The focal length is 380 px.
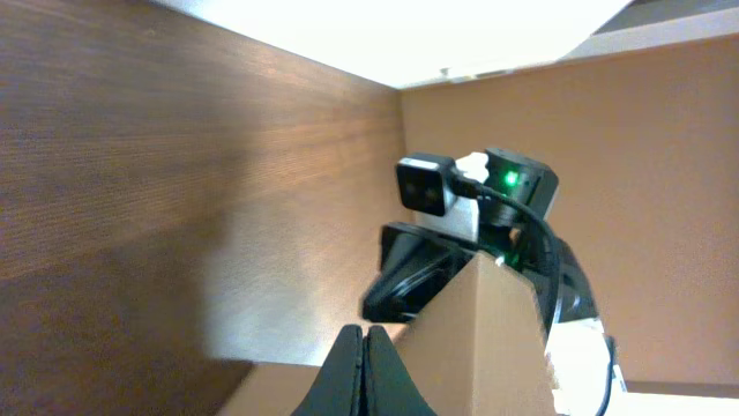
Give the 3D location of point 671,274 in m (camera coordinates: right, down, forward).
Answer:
(0.666, 0.145, 0.822)

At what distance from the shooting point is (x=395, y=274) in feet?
0.86

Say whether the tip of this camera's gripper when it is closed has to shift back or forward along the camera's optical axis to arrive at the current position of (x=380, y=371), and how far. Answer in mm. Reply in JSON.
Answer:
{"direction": "back", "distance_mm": 27}

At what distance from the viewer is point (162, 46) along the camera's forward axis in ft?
0.85

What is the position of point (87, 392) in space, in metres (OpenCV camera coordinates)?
(-0.149, 0.096, 0.195)

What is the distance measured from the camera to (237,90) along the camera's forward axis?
1.100ft

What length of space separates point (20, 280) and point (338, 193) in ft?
1.27

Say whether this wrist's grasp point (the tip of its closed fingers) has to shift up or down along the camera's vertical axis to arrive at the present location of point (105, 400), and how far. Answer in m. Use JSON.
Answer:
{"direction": "down", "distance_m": 0.071}

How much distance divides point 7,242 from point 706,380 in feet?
3.97

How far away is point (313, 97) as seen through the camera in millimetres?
483

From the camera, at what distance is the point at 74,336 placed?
191mm

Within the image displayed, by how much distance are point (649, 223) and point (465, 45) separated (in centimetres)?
60.9

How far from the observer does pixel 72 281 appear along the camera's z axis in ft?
0.63

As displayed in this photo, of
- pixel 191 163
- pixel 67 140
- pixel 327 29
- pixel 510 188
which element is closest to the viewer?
pixel 67 140

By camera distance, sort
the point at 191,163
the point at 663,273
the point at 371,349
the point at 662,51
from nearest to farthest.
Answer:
the point at 371,349 → the point at 191,163 → the point at 662,51 → the point at 663,273

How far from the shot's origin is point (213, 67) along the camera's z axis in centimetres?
30.8

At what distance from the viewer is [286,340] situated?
1.241 ft

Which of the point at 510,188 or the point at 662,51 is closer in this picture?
the point at 510,188

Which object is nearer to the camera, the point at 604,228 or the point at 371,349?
the point at 371,349

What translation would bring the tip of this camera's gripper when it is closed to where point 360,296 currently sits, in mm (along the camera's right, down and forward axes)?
(-15, 103, 492)

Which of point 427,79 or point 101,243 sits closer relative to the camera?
point 101,243

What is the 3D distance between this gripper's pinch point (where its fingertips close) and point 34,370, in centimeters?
18.0

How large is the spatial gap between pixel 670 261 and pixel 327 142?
80.7 cm

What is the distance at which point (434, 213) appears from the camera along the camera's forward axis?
11.52 inches

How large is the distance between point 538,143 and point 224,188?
754mm

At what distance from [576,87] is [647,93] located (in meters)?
0.13

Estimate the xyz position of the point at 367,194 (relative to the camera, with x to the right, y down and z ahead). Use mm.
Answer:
(-6, -25, 660)
